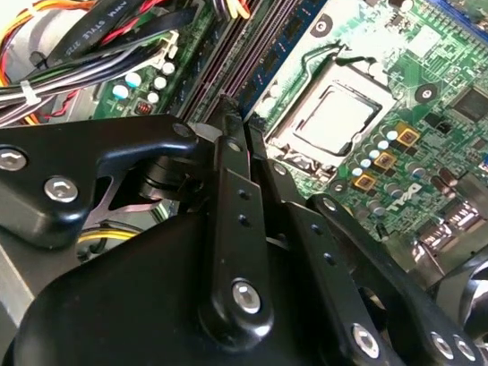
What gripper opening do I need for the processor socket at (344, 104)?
6.2 cm
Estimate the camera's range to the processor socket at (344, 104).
19.0 cm
